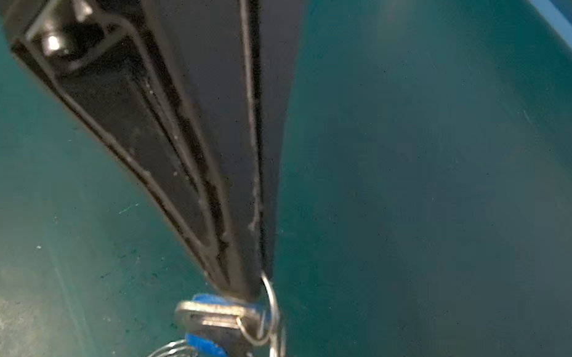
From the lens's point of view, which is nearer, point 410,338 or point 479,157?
point 410,338

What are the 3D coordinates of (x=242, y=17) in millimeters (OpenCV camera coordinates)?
(-8, -29, 76)

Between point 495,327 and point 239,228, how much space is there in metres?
0.319

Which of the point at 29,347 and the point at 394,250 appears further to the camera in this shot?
the point at 394,250

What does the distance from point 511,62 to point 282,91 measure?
52.7 cm

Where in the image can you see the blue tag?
[207, 345]

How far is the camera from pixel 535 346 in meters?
0.337

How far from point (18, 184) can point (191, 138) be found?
31.1 cm

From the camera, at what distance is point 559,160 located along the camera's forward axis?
447mm

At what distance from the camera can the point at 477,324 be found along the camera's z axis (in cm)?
33.8

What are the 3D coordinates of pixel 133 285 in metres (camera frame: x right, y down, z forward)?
(-0.113, 0.072, 0.301)

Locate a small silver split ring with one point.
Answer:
(273, 318)

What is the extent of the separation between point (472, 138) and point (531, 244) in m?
0.111

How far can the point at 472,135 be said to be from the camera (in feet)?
1.457

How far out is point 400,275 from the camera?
1.137 ft

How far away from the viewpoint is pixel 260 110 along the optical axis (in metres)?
0.084

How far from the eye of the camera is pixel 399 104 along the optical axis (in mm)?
448

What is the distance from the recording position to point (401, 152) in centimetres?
41.4

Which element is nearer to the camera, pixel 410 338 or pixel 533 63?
pixel 410 338
